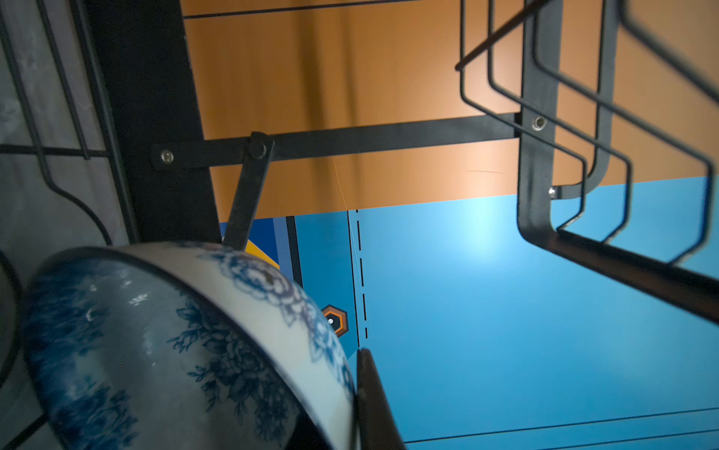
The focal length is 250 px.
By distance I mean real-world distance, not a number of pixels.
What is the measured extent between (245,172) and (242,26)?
0.763ft

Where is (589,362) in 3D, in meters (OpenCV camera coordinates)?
(0.337, 0.192, 0.355)

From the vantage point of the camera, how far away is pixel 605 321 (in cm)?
34.4

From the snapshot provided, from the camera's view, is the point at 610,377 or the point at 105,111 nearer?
the point at 105,111

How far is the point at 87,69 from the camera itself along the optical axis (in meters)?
0.122

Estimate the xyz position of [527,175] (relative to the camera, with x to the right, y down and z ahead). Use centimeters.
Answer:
(9.0, -2.0, 12.9)

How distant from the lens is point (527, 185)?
130 millimetres

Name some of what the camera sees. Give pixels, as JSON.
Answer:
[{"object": "blue floral bowl", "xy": [175, 351]}]

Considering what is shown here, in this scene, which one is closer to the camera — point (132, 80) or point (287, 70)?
point (132, 80)

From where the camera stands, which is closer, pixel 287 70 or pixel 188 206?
pixel 188 206

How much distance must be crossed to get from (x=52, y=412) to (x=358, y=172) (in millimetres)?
268

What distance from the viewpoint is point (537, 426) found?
371mm

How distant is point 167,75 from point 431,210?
27.6 cm

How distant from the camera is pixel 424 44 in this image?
278 mm

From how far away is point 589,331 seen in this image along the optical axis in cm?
34.6

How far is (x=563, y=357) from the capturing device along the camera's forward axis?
0.353 meters

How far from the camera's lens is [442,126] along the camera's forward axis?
12.9 cm

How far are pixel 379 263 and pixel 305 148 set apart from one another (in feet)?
0.733
